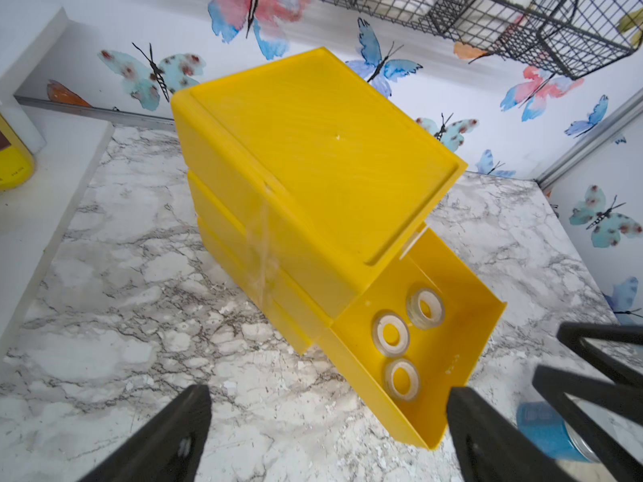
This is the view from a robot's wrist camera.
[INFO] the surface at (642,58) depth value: 50 cm
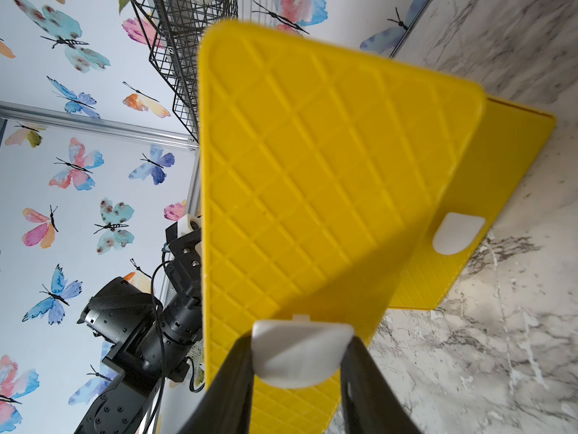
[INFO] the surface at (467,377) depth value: 22 cm
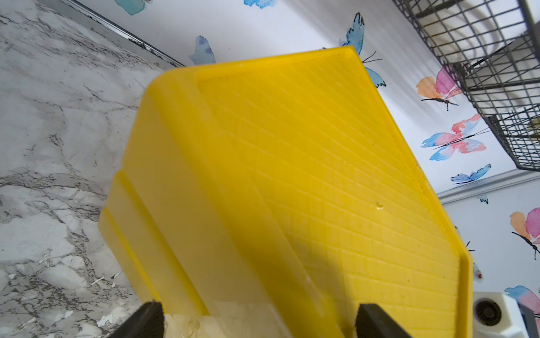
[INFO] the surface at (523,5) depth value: 16 cm
